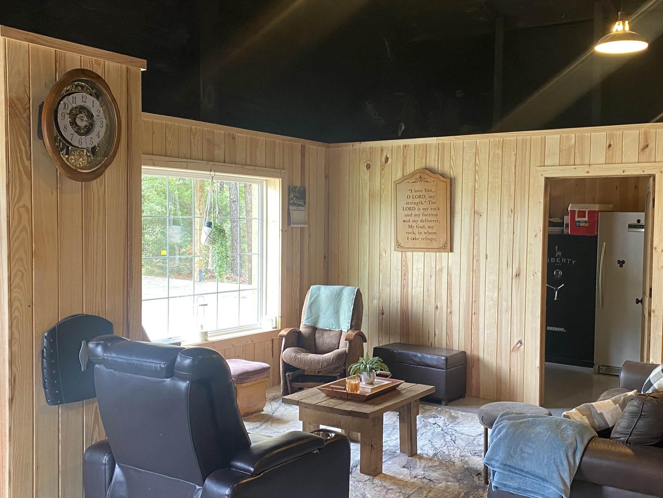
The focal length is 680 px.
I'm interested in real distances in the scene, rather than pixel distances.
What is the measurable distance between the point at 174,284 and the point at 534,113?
4.46 m

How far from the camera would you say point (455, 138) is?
5.86m

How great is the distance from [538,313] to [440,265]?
3.32 ft

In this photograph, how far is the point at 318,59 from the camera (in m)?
6.95

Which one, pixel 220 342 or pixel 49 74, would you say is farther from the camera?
pixel 220 342

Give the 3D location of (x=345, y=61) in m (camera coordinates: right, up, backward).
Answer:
(0.15, 1.98, -7.24)

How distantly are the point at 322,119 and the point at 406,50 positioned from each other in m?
1.53

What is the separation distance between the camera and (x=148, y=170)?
5165 millimetres

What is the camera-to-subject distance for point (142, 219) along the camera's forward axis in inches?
192

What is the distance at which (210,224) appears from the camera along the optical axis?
5627 millimetres

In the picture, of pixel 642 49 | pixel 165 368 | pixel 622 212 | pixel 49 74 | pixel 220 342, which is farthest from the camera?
pixel 622 212

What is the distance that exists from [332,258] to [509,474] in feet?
13.2

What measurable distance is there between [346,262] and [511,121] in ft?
8.62

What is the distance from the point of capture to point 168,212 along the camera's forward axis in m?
5.36

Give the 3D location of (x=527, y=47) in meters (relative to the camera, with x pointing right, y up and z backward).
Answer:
(2.20, 2.25, -7.48)

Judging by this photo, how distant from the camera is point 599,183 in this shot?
7.04 metres

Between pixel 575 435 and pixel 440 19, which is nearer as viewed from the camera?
pixel 575 435

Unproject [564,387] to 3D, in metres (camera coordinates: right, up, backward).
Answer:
(2.15, -1.28, -6.07)

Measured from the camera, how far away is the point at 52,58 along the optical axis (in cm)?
292

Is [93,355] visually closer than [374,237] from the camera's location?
Yes

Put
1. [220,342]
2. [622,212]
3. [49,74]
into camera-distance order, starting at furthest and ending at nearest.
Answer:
[622,212] → [220,342] → [49,74]

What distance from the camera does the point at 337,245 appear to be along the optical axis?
22.0 feet

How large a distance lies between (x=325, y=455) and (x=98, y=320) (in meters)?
1.16
